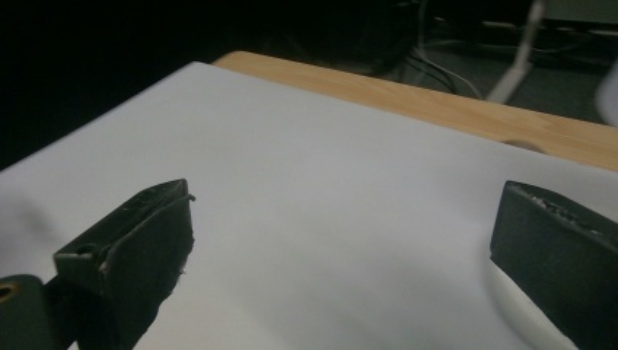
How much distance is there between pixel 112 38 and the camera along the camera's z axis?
666 mm

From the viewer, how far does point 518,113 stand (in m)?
0.383

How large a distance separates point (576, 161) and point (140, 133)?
52.4 centimetres

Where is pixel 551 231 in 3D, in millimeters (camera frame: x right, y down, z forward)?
(54, 13, 70)

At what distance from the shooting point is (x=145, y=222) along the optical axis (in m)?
0.067

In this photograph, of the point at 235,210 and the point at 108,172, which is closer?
the point at 235,210

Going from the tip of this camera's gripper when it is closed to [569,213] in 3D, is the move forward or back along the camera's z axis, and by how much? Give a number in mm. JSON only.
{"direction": "back", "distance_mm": 43}

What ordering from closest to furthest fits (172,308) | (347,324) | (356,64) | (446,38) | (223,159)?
(347,324) < (172,308) < (223,159) < (356,64) < (446,38)

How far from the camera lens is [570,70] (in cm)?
143.0

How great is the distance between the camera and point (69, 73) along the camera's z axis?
23.75 inches

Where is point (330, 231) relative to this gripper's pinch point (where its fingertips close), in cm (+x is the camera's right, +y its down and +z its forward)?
(1.0, 4.4, 17.0)

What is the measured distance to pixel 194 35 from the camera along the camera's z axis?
0.837 m

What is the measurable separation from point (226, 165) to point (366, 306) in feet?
0.727

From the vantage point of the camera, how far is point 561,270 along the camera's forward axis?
0.222 ft

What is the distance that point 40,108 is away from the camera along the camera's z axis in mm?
568

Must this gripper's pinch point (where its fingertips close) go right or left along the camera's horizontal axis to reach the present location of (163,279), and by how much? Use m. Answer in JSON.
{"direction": "left", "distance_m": 0.043}

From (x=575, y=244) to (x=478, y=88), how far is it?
61.61 inches

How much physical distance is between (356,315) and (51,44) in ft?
2.306

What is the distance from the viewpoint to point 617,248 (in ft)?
0.191

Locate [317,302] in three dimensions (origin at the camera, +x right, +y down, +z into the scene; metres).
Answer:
(0.006, 0.097, 0.239)

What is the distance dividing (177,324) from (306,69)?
436mm

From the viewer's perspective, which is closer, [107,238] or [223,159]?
[107,238]

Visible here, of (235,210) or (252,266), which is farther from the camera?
(235,210)

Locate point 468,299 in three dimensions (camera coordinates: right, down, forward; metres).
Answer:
(0.113, 0.089, 0.223)

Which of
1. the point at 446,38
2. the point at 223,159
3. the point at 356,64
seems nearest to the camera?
the point at 223,159

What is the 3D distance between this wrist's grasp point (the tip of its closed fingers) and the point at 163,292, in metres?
0.061

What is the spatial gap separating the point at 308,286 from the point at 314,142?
0.581 feet
